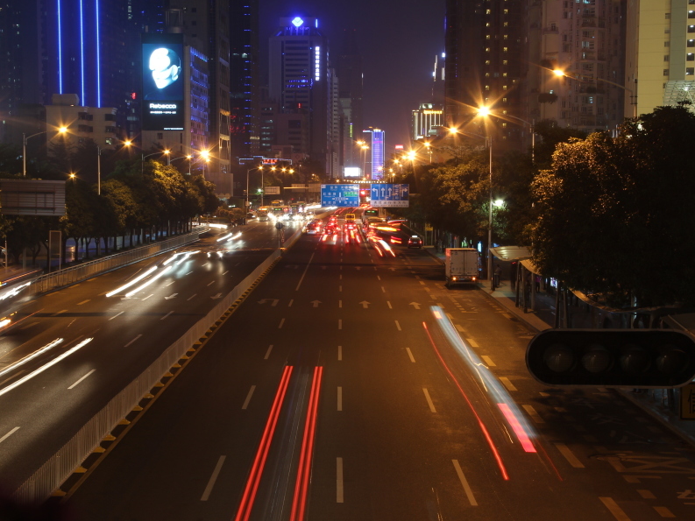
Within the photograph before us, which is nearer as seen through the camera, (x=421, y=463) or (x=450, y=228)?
(x=421, y=463)

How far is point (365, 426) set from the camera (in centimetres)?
2132

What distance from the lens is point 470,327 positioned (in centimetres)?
3896

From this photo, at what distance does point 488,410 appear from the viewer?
23336 mm

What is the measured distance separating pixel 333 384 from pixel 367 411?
3.43 m

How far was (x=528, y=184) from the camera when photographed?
40.3m

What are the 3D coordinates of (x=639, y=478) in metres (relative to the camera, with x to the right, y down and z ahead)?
(6.13, 4.58, 17.46)

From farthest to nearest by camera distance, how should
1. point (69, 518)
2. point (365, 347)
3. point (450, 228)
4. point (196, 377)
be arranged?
point (450, 228) > point (365, 347) > point (196, 377) > point (69, 518)

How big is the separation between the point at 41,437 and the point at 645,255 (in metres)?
17.9

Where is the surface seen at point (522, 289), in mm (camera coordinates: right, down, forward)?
(9944, 1644, 47156)

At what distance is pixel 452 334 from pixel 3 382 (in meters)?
18.9

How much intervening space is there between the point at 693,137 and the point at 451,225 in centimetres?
4746

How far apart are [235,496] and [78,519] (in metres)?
2.95

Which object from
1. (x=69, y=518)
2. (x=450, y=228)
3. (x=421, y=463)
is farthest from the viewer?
(x=450, y=228)

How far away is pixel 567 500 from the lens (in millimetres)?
15976

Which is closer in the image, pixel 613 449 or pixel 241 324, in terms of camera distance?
pixel 613 449

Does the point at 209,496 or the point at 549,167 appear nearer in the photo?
the point at 209,496

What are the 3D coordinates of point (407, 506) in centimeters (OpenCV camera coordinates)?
(112, 462, 1553)

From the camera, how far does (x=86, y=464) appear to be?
58.8 feet

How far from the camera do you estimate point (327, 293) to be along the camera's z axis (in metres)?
50.8

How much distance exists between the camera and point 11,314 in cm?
4052

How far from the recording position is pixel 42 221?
195 feet

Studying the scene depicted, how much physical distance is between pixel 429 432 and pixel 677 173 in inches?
440
